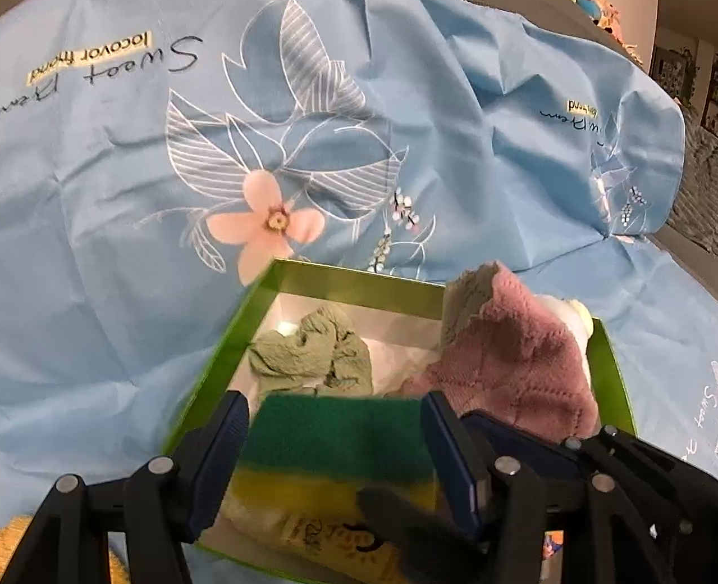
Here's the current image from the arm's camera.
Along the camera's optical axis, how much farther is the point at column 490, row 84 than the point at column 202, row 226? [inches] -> 3.8in farther.
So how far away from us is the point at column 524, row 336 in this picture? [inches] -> 6.3in, roughly.
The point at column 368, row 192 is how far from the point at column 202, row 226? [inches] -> My estimate is 5.0in.
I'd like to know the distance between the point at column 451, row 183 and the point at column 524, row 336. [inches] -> Around 7.8in, point to point.
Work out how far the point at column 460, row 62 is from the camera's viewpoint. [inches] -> Approximately 11.8in.
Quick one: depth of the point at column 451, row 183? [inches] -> I'd say 12.3in.
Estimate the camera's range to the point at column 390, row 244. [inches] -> Maybe 12.7in.
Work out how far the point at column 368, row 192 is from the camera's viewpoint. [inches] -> 10.3in or so.
